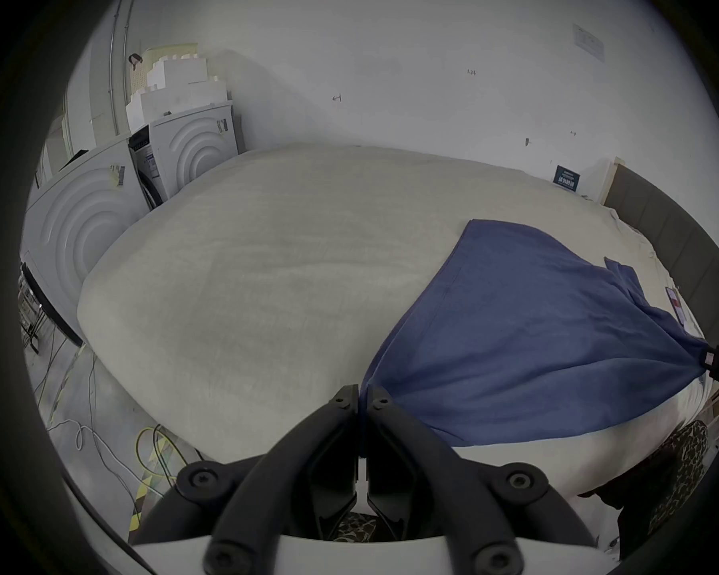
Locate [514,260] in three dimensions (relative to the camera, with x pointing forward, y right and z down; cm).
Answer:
(30.4, 24.7, -4.3)

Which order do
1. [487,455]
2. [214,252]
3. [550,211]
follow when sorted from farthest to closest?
[550,211] → [214,252] → [487,455]

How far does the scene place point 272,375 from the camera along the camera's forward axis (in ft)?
0.659

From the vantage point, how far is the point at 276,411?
0.577ft

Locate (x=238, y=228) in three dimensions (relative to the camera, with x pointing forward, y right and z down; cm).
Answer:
(39.2, -23.5, -11.5)

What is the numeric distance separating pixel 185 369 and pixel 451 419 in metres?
0.279

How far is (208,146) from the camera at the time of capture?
820 mm

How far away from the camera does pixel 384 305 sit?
0.858 feet

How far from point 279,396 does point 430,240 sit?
1.010 feet

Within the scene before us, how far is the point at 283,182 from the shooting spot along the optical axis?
55.1cm

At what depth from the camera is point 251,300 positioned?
0.267 m

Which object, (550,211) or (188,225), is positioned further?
(550,211)

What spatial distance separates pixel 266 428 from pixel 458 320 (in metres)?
0.226

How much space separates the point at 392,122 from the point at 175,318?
3.818 feet

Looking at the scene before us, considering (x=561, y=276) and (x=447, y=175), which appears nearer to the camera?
(x=561, y=276)

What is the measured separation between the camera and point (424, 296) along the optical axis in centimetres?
26.6

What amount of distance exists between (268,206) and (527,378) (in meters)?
0.534

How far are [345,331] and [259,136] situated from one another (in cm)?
140.6

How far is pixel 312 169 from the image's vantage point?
2.071 feet

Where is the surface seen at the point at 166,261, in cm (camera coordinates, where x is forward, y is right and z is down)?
(33.2, -37.2, -5.0)

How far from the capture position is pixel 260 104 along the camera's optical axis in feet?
3.071

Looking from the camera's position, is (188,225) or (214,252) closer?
(214,252)

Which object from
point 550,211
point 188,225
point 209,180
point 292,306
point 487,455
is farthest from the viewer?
point 209,180
